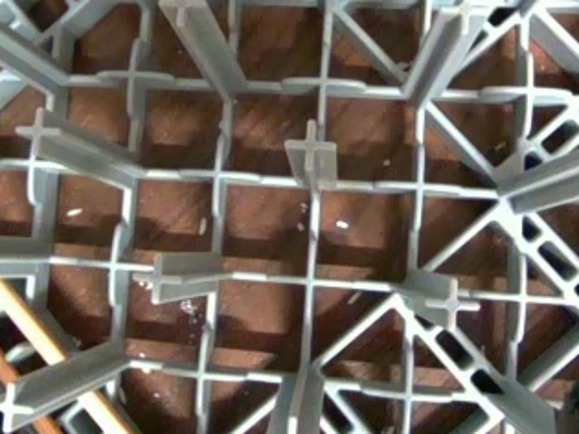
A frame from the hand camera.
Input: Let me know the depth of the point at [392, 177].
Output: It's 0.241 m away.
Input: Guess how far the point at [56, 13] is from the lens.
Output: It's about 0.257 m away.
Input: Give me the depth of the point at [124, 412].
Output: The point at [124, 412] sits about 0.231 m away.
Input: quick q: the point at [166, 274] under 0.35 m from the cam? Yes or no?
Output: Yes
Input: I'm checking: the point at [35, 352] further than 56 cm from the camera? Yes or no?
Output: No
